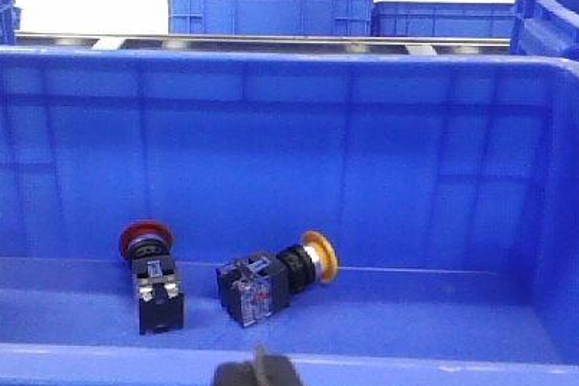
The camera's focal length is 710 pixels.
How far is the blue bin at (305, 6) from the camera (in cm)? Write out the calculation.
True size ≈ 41.8 cm
Edges: (169, 4), (370, 7)
Size in pixels = √((370 − 169)² + (7 − 4)²) = 201 px
Distance = focal length × true size ÷ size in pixels = 710 × 41.8 ÷ 201 = 147.7 cm
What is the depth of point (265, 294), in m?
0.466
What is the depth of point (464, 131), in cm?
47.6
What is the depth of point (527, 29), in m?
0.678
